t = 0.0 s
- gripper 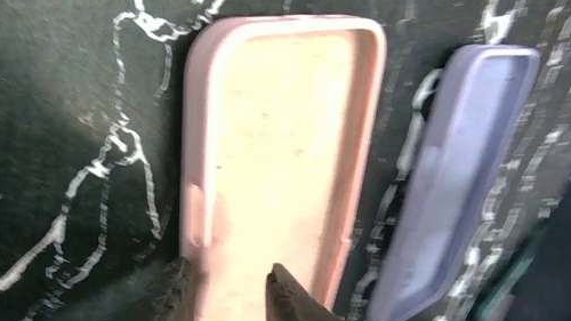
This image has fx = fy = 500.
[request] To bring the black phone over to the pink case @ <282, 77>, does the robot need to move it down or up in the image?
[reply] Up
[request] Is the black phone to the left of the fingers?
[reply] Nope
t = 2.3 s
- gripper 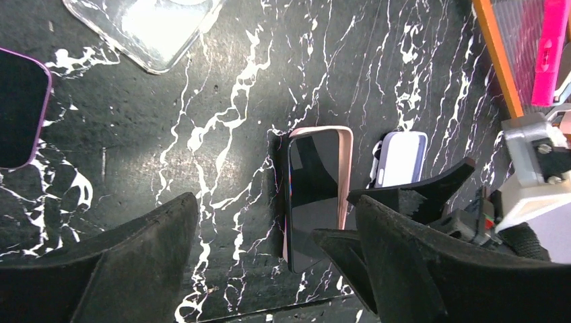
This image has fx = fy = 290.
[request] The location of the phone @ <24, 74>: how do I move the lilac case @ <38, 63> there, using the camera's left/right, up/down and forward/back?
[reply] Left: 0.3 inches, then down: 0.3 inches, then forward: 0.0 inches
